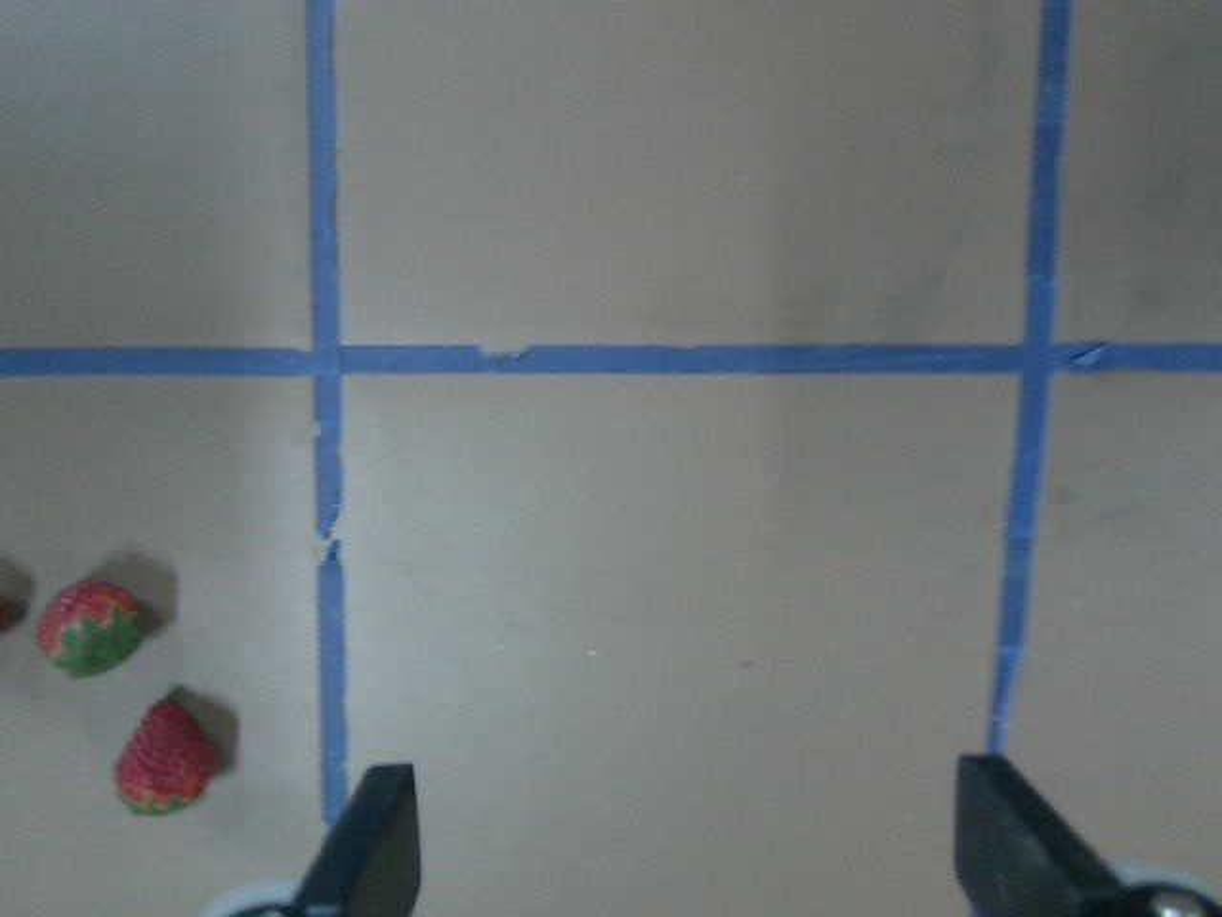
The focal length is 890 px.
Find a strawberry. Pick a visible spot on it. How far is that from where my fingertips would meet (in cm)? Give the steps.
Where the fingertips would meet: pixel (681, 780), depth: about 16.0 cm
Strawberry: pixel (90, 631), depth: about 29.7 cm
Ahead = object depth - fingertip depth = 29.7 - 16.0 = 13.7 cm
Right of the fingertips: about -18.8 cm
Down from the fingertips: about -0.1 cm
Total distance = sqrt(ahead^2 + right^2 + down^2) = sqrt(13.7^2 + (-18.8)^2 + (-0.1)^2) = 23.3 cm
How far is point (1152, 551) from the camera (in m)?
0.310
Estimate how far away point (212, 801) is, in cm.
33.4
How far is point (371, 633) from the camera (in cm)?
32.3
